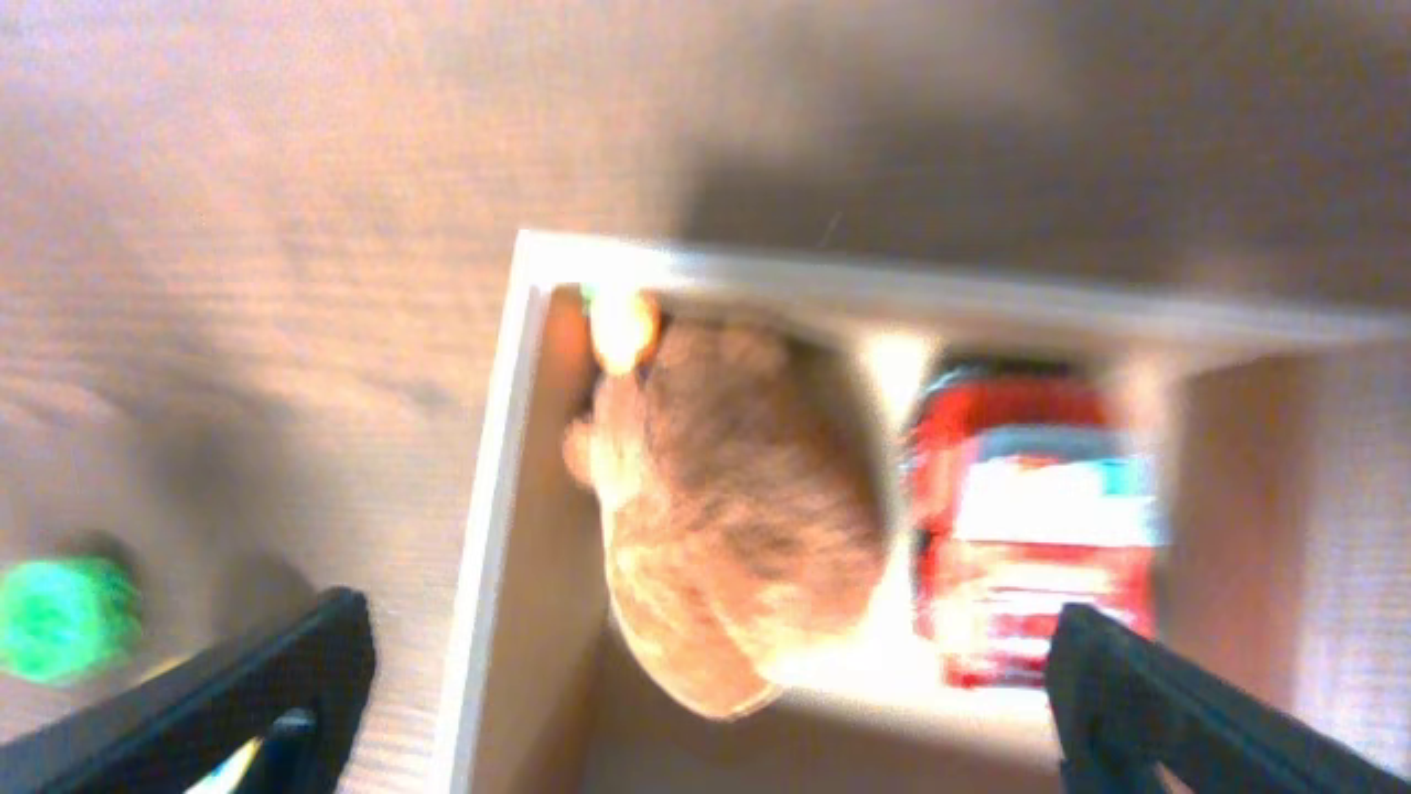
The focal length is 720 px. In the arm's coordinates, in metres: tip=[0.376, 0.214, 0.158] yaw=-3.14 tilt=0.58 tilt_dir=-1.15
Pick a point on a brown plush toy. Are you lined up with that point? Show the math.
Brown plush toy: pixel (741, 526)
Spot straight below the gripper: (786, 567)
Gap right in the picture ≈ -0.010 m
Gap up in the picture ≈ 0.010 m
Picture right, in the arm's axes = (cos(yaw), sin(yaw)) = (cos(-3.14), sin(-3.14)) = (-1.000, -0.002)
Picture up, in the arm's axes = (-sin(yaw), cos(yaw)) = (0.002, -1.000)
Move = gap right × picture right + gap up × picture up = -0.010 × (-1.000, -0.002) + 0.010 × (0.002, -1.000) = (0.010, -0.010) m
New position = tip + move = (0.376, 0.214) + (0.010, -0.010) = (0.386, 0.204) m
Length of the move = √(0.010² + (-0.010)²) = 0.014 m
Lined up (within 0.02 m)? 0.014 < 0.02, so yes
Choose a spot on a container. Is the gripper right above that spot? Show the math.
Container: pixel (561, 724)
Spot straight below the gripper: (786, 567)
Gap right in the picture ≈ -0.083 m
Gap up in the picture ≈ -0.063 m
Picture right, in the arm's axes = (cos(yaw), sin(yaw)) = (cos(-3.14), sin(-3.14)) = (-1.000, -0.002)
Picture up, in the arm's axes = (-sin(yaw), cos(yaw)) = (0.002, -1.000)
Move = gap right × picture right + gap up × picture up = -0.083 × (-1.000, -0.002) + (-0.063) × (0.002, -1.000) = (0.083, 0.063) m
New position = tip + move = (0.376, 0.214) + (0.083, 0.063) = (0.459, 0.277) m
Length of the move = √(0.083² + 0.063²) = 0.104 m
Lined up (within 0.02 m)? 0.104 ≥ 0.02, so no
